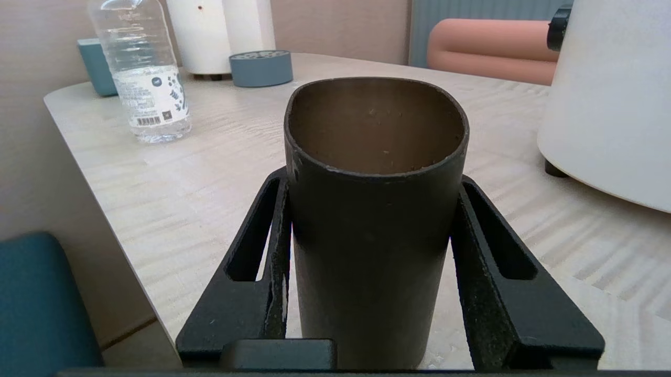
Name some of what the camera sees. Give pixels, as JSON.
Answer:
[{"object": "cup", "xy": [374, 220]}]

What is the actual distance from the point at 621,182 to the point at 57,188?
1.12 m

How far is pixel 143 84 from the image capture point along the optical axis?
419 millimetres

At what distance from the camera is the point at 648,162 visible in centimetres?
23.4

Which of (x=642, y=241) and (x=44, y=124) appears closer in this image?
(x=642, y=241)

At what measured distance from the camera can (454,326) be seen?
16.9cm

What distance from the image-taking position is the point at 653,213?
249mm

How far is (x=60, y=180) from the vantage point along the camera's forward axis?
87.4 cm

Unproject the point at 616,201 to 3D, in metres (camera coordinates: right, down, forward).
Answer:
(0.220, 0.007, 0.265)

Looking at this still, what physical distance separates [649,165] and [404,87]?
0.741 feet

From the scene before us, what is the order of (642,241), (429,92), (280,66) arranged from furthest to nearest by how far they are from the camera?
(280,66)
(642,241)
(429,92)

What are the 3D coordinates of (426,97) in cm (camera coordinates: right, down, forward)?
(3.0, -3.2, 11.4)

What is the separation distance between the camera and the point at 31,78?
2.557 feet

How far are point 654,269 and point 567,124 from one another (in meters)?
0.13

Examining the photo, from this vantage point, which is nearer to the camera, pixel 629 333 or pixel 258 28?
pixel 629 333

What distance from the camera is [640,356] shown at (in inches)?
5.97

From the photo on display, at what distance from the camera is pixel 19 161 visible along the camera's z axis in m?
0.81

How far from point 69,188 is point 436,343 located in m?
1.05
